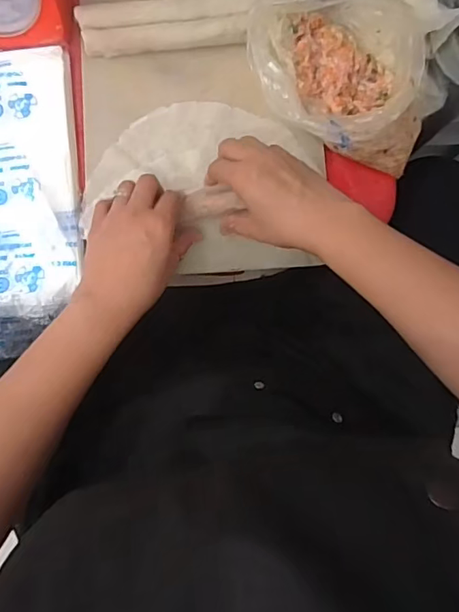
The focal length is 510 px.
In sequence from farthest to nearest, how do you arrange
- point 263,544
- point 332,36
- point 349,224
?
point 332,36 → point 349,224 → point 263,544

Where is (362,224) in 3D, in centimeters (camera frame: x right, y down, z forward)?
(11.1, -6.9, 41.9)

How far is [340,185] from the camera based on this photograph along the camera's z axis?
541 mm

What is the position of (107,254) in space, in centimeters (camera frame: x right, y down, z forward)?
(-10.7, -4.7, 44.2)

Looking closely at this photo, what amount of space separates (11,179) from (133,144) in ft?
0.444

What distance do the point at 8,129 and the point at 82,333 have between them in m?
0.268

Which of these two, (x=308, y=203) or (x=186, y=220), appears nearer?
(x=308, y=203)

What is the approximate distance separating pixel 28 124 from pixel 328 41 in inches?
13.13

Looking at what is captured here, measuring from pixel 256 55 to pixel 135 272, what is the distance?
0.255 meters

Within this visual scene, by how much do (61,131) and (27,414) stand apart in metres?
0.306

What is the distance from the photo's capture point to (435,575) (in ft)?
0.738

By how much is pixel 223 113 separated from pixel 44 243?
0.237 meters

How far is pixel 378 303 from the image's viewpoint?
0.416 m

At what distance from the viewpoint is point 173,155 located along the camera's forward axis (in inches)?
21.21

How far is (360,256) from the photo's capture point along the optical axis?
0.419 m

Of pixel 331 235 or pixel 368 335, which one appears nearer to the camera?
pixel 331 235

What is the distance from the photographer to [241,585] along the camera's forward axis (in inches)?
8.39

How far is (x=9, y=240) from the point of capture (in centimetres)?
52.3

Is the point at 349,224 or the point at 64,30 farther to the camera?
the point at 64,30

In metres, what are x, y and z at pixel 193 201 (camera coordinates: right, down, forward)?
(-0.038, -0.108, 0.511)

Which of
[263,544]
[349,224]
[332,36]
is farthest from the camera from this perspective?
[332,36]

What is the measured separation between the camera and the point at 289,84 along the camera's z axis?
0.482 m

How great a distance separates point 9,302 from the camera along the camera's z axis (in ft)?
1.707
